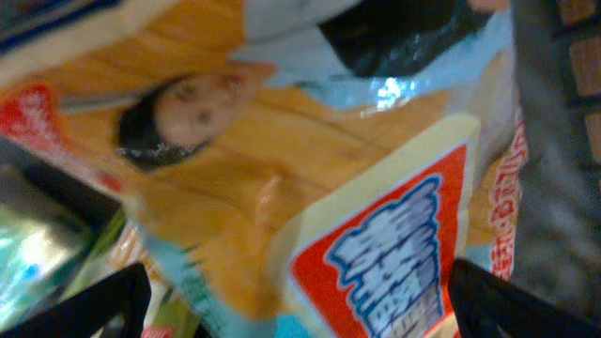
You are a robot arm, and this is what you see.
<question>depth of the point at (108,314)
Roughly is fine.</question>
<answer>8 centimeters</answer>
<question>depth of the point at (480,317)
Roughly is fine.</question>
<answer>8 centimeters</answer>
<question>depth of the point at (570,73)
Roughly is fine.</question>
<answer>16 centimeters</answer>
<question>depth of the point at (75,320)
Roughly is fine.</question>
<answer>7 centimeters</answer>
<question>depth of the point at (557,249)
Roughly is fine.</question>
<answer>18 centimeters</answer>
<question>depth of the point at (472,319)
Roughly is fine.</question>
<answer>8 centimeters</answer>
